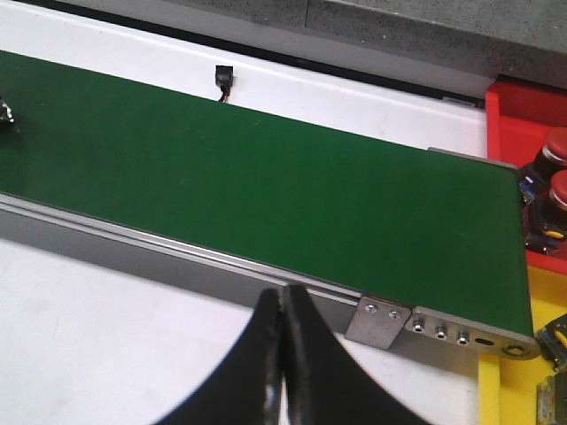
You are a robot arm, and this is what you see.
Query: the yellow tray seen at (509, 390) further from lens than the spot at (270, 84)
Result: No.
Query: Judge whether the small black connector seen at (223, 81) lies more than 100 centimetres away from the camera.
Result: No.
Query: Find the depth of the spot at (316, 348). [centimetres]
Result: The spot at (316, 348) sits about 8 centimetres away.
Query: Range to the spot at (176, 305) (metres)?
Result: About 0.35 metres.
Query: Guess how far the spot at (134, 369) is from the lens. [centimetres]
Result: Looks like 31 centimetres.
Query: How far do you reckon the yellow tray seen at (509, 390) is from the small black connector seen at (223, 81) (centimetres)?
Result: They're about 41 centimetres apart.
